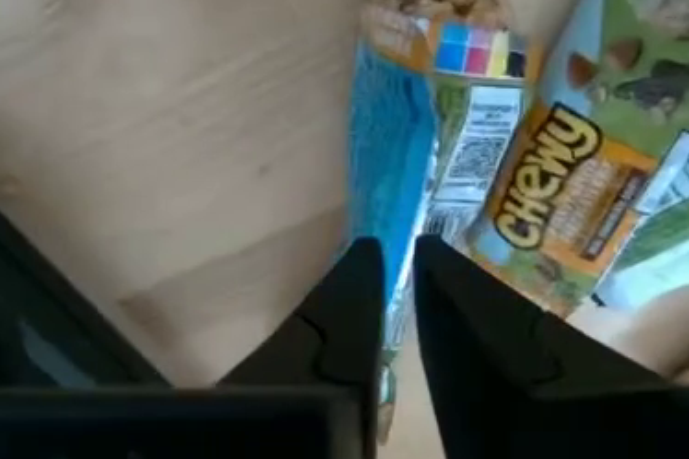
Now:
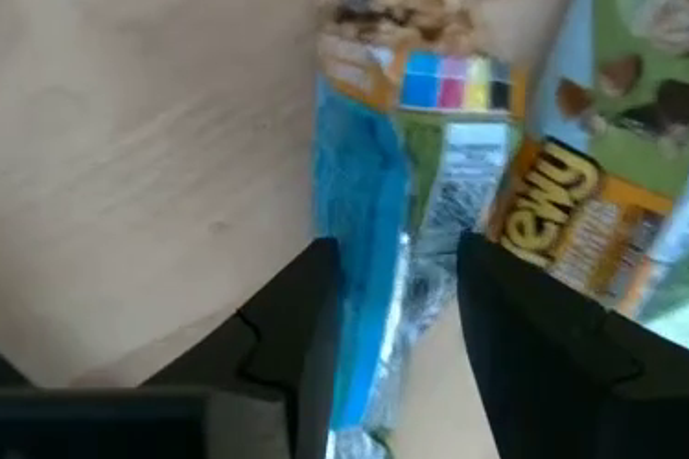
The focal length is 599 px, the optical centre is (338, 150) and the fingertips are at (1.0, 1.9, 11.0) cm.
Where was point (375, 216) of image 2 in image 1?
[403, 163]
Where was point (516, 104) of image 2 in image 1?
[531, 72]
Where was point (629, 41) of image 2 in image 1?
[633, 24]
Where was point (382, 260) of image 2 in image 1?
[407, 202]
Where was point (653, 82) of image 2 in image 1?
[650, 60]
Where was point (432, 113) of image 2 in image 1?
[459, 77]
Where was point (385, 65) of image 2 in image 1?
[424, 33]
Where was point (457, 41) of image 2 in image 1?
[484, 16]
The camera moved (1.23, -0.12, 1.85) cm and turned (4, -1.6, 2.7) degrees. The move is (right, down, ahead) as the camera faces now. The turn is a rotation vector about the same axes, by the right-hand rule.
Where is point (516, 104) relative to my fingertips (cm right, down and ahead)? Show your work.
In image 1: (531, 72)
Lens distortion: small
Without the rotation = (531, 72) rotated by (-4, 1.6, -2.7) degrees = (545, 104)
Shift in x = 545 - 516 = 29 px
Pixels from centre = 545 - 338 = 207 px
Depth = (focal length · move right - pixels from centre · move ahead) / shift = (599 · 1.23 - 207 · 1.85) / 29 = (736.77 - 382.95) / 29 = 353.82 / 29 = 12.2 cm
Right of the camera = (x - centre x) · depth / focal length = (516 - 338) · 12.2 / 599 = 3.6 cm
Down from the camera = (y - centre y) · depth / focal length = (104 - 150) · 12.2 / 599 = -0.9 cm
Offset = (right, down, depth) - fingertips = (3.6, -0.9, 12.2) - (1.0, 1.9, 11.0) = (2.6, -2.8, 1.2) cm
If I closed now, would that point be between the fingertips? no
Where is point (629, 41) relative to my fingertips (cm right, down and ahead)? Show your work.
In image 1: (633, 24)
Lens distortion: small
Without the rotation = (633, 24) rotated by (-4, 1.6, -2.7) degrees = (645, 52)
Shift in x = 645 - 629 = 16 px
Pixels from centre = 645 - 338 = 307 px
Depth = (focal length · move right - pixels from centre · move ahead) / shift = (599 · 1.23 - 307 · 1.85) / 16 = (736.77 - 567.95) / 16 = 168.82 / 16 = 10.6 cm
Right of the camera = (x - centre x) · depth / focal length = (629 - 338) · 10.6 / 599 = 5.1 cm
Down from the camera = (y - centre y) · depth / focal length = (41 - 150) · 10.6 / 599 = -1.9 cm
Offset = (right, down, depth) - fingertips = (5.1, -1.9, 10.6) - (1.0, 1.9, 11.0) = (4.1, -3.8, -0.4) cm
If I closed now, would that point be between the fingertips? no
